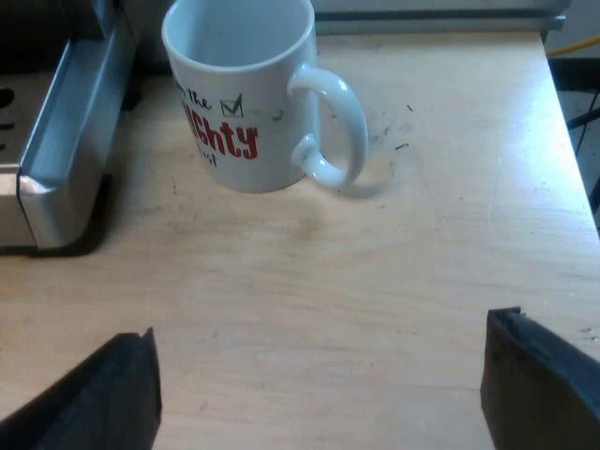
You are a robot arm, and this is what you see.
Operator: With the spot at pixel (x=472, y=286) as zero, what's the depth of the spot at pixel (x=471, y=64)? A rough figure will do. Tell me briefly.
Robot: By about 107 millimetres.
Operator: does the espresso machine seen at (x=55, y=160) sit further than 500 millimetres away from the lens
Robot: Nope.
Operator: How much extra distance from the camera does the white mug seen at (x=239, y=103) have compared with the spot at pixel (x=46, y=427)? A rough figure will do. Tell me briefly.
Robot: The white mug seen at (x=239, y=103) is 230 millimetres farther back.
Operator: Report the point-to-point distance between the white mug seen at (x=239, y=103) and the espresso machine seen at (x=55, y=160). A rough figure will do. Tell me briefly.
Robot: About 107 millimetres.
